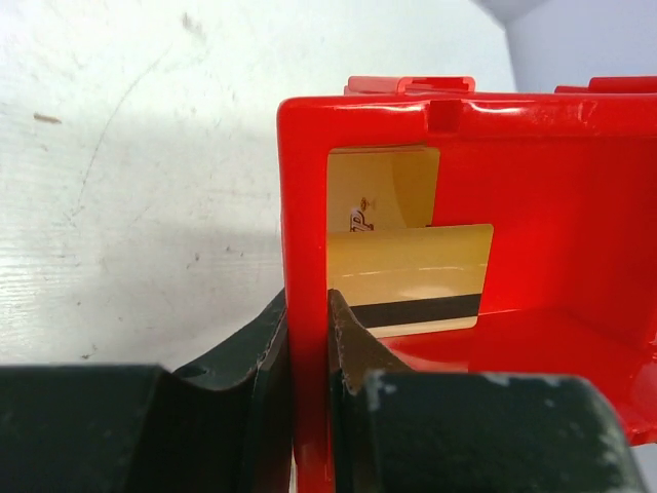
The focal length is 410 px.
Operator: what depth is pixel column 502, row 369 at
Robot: approximately 17.8 centimeters
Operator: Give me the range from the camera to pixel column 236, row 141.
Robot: approximately 30.2 centimeters
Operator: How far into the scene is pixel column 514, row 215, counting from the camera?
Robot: approximately 19.1 centimeters
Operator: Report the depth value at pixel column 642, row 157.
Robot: approximately 18.3 centimeters
